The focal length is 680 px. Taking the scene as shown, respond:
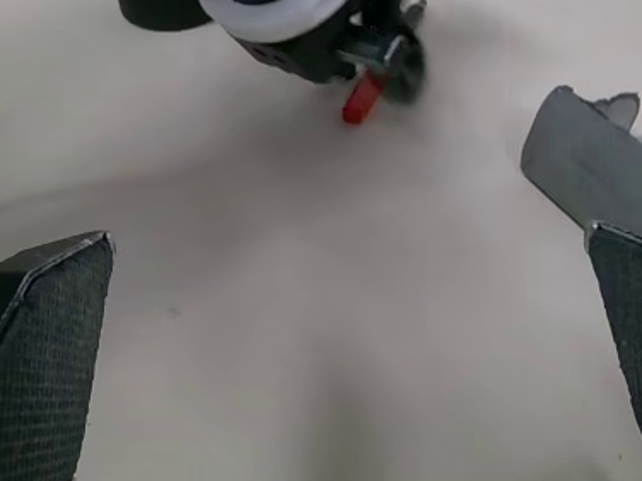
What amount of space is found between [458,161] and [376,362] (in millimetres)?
110

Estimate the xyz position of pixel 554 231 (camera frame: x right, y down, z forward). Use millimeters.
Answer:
(86, -4, 256)

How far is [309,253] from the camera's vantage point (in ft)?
0.791

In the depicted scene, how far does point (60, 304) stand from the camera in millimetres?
79

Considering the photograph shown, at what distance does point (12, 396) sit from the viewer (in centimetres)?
6.5

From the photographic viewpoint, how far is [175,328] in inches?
8.46

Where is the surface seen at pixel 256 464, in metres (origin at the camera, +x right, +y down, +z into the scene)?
(-0.017, 0.060, 0.184)

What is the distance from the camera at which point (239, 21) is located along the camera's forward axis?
22.2cm

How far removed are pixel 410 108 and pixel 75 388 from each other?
24.9 cm

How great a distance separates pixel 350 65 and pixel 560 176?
9.3 centimetres

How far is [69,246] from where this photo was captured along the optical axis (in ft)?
0.279

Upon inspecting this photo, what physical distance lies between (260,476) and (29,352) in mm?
124

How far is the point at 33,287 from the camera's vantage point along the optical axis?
72 mm

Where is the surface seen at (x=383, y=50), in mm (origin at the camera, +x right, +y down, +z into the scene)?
(23, -71, 251)

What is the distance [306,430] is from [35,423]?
0.128 metres

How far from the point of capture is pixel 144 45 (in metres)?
0.346

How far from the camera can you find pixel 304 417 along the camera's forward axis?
19.4 centimetres
